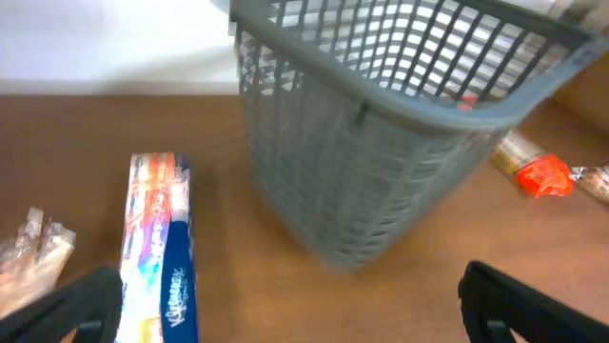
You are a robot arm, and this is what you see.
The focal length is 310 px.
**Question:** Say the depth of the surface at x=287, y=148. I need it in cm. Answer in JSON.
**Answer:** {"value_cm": 31.3}

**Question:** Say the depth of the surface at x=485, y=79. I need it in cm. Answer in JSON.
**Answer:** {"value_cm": 49.9}

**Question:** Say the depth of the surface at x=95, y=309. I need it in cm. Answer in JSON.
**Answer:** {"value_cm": 8.2}

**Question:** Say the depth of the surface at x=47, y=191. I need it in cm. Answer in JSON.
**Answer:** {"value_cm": 42.4}

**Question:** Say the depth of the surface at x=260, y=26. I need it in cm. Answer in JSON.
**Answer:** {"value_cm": 23.6}

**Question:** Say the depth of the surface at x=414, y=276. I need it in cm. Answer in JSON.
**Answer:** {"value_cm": 41.8}

